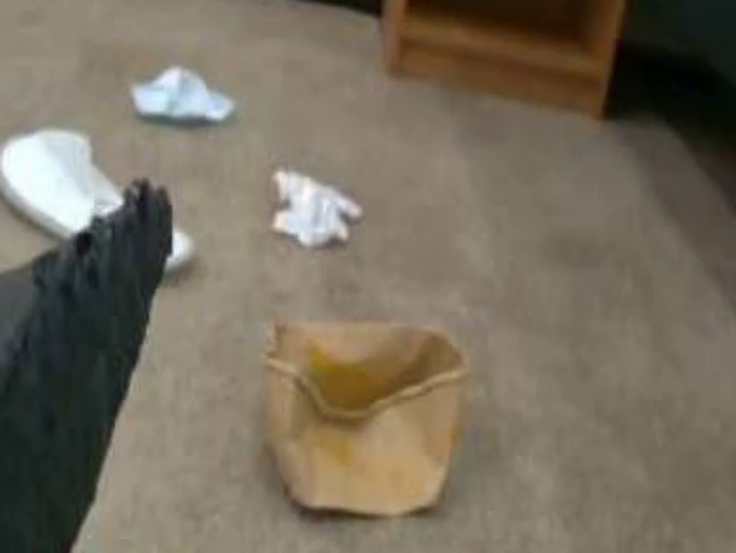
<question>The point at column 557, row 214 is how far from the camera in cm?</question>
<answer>The picture puts the point at column 557, row 214 at a depth of 118.1 cm.</answer>
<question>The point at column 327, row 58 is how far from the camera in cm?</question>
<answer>The picture puts the point at column 327, row 58 at a depth of 150.5 cm.</answer>
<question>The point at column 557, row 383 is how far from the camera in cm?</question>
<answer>The picture puts the point at column 557, row 383 at a depth of 86.9 cm.</answer>
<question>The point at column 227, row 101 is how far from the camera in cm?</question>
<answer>The picture puts the point at column 227, row 101 at a depth of 123.2 cm.</answer>
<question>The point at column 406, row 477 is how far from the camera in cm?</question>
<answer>The picture puts the point at column 406, row 477 at a depth of 69.8 cm.</answer>
